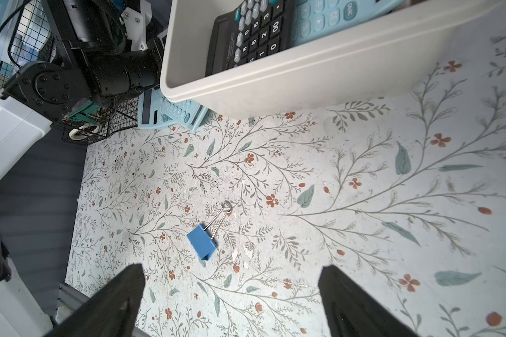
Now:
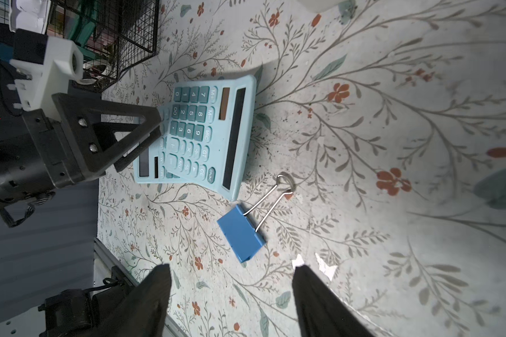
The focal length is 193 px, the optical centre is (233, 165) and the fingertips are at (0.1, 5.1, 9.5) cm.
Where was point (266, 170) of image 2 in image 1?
[217, 200]
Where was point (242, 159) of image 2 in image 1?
[203, 194]
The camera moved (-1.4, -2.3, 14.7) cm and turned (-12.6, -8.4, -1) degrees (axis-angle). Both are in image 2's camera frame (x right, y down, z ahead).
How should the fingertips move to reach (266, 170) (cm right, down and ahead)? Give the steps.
Same point in image 1: (217, 200)
Lens distortion: small
With the camera's turn undone = (217, 200) rotated by (12.6, 8.4, 1) degrees = (245, 157)
Disparity in x = 245 − 266 = -21 px
Pixels from centre = 245 − 233 = 12 px
Depth = (focal length × move right − pixels from centre × move ahead) / disparity = (193 × (-1.4) − 12 × 14.7) / (-21) = (-270.2 − 176.4) / (-21) = -446.6 / (-21) = 21.3 cm
Right of the camera = (x − centre x) × depth / focal length = (266 − 233) × 21.3 / 193 = 3.6 cm
Down from the camera = (y − centre y) × depth / focal length = (170 − 165) × 21.3 / 193 = 0.6 cm
From the fingertips = (right, down, depth) − fingertips = (3.6, 0.6, 21.3) − (0.1, 5.1, 9.5) = (3.5, -4.5, 11.8) cm
Between the fingers? no
